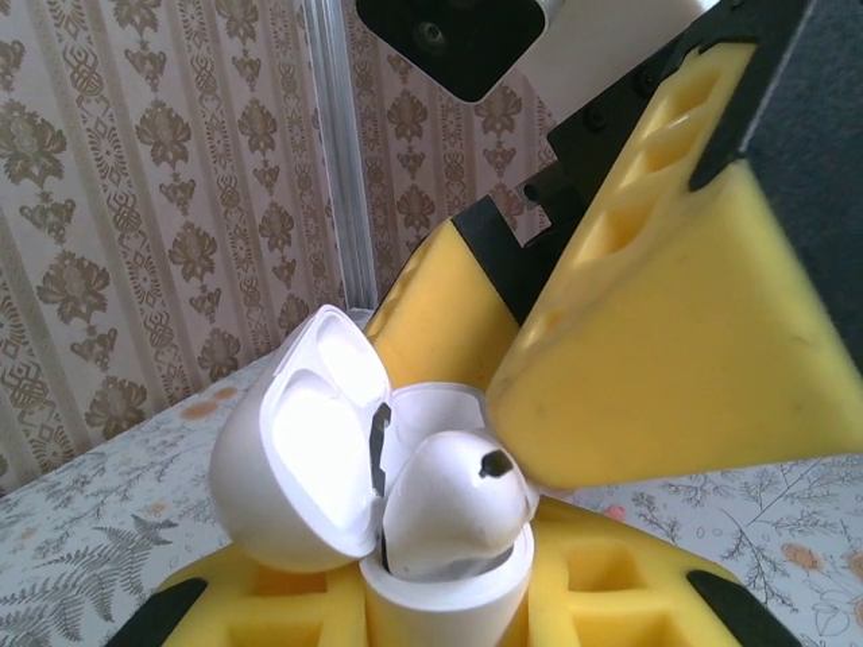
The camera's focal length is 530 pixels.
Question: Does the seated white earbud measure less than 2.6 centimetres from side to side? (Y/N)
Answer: Y

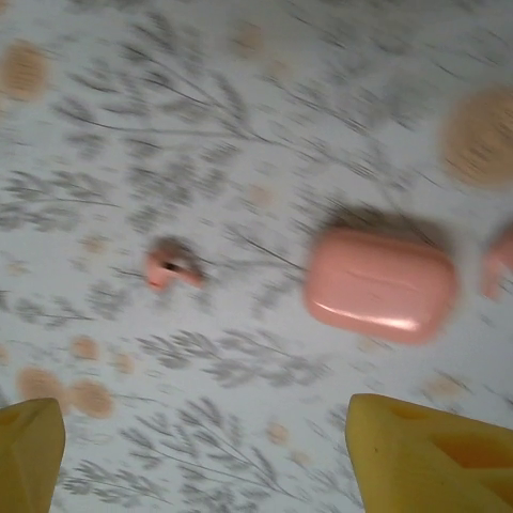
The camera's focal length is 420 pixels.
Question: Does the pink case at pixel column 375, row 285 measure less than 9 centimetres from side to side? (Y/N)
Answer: Y

